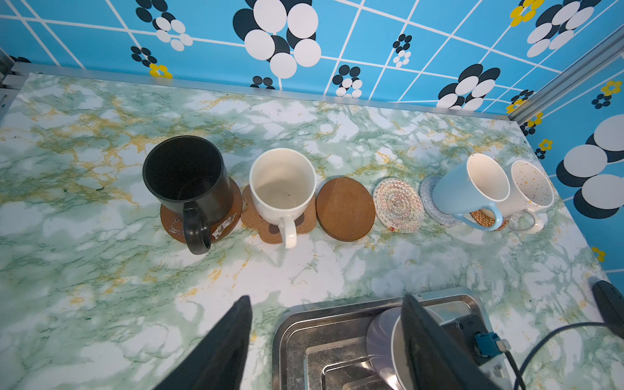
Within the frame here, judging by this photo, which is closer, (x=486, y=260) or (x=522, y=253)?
(x=486, y=260)

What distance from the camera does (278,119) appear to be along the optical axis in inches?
17.50

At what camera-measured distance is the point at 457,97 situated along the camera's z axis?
2.002 feet

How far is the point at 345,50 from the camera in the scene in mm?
452

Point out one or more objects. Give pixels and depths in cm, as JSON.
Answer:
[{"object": "crocheted cream round", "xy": [398, 205], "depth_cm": 41.9}, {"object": "brown disc", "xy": [344, 209], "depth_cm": 38.6}, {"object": "lavender mug", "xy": [383, 337], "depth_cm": 27.3}, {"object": "black mug", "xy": [184, 175], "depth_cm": 30.8}, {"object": "counter", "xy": [101, 270], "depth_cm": 27.7}]

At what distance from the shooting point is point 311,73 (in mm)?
484

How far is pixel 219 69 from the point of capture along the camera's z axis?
447 millimetres

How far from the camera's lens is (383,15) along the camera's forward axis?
0.40 m

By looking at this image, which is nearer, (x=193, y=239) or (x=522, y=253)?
(x=193, y=239)

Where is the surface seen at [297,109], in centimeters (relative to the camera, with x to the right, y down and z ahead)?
(-5.2, -14.8, 46.8)

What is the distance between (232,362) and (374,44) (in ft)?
1.68

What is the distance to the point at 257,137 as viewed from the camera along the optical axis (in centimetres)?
41.6

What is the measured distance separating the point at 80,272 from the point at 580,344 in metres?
0.79

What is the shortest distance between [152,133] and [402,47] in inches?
19.82

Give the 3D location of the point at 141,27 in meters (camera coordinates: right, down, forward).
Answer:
(-0.305, -0.244, 0.365)

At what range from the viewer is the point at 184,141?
26.6cm

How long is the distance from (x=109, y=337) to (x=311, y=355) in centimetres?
24.3

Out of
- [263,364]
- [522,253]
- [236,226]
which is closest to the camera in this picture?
[263,364]
